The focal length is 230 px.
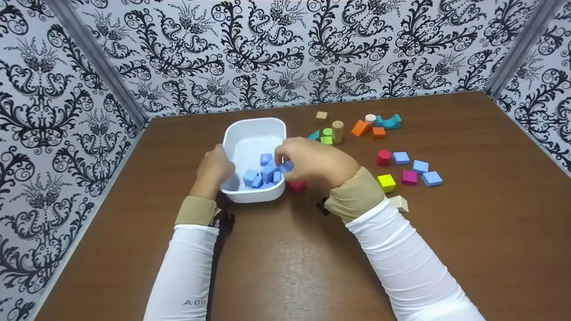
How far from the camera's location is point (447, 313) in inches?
12.15

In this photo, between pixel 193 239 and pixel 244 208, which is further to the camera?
pixel 244 208

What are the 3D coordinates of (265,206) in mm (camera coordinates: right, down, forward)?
(-44, 110, 540)

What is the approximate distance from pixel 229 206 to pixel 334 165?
28.8cm

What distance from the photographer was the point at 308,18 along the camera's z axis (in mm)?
590

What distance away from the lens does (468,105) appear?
0.722 metres

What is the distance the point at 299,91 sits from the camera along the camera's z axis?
30.37 inches

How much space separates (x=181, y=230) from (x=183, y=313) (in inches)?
5.11

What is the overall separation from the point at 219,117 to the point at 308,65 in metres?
0.364

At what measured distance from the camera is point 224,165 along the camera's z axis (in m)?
0.515

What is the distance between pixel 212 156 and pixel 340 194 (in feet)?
1.011

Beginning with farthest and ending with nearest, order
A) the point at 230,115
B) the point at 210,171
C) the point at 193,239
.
1. the point at 230,115
2. the point at 210,171
3. the point at 193,239

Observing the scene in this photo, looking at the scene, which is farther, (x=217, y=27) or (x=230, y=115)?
(x=230, y=115)

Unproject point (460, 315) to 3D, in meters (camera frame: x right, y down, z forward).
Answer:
(0.233, 0.208, 0.308)

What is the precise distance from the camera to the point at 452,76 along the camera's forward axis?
2.428ft

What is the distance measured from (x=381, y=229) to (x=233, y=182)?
1.208 feet

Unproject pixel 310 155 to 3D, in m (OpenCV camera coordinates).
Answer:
(0.045, -0.005, 0.398)

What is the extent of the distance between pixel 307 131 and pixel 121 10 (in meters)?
0.587

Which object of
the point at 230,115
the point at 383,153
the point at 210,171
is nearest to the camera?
the point at 210,171

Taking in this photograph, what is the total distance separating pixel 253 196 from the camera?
517 millimetres

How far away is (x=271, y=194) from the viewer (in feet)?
1.720

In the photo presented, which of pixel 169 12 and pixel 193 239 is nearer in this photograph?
pixel 193 239

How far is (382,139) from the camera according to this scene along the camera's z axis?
0.646 m
